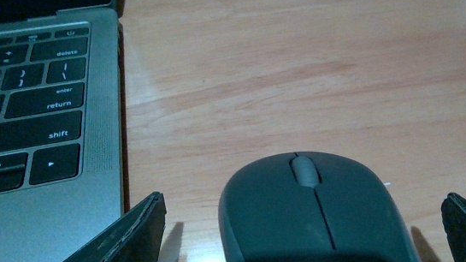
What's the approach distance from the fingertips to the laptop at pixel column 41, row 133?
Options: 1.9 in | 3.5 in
1.9 in
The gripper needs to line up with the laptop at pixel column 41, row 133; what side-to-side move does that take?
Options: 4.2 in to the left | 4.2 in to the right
4.2 in to the left
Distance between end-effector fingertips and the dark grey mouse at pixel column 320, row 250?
0.6 in
